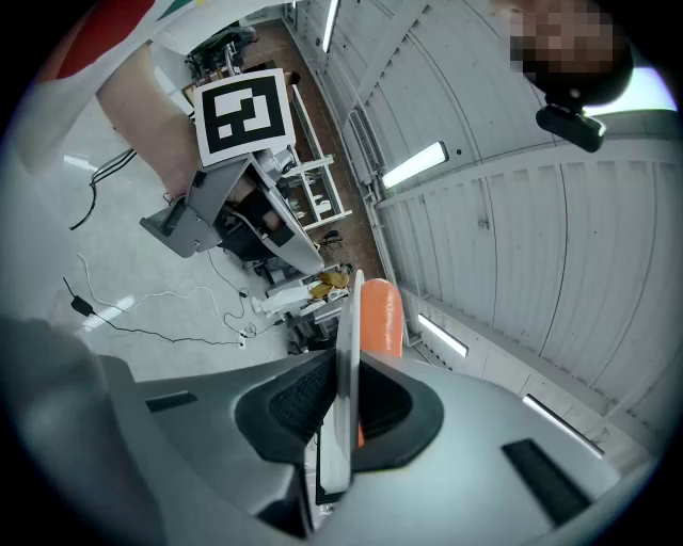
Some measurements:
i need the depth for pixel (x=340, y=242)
336.9 centimetres
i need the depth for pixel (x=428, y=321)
255.6 centimetres
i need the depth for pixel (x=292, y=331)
338.5 centimetres
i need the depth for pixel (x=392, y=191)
258.4 centimetres
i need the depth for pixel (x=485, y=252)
145.2 centimetres
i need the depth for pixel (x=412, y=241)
278.3 centimetres
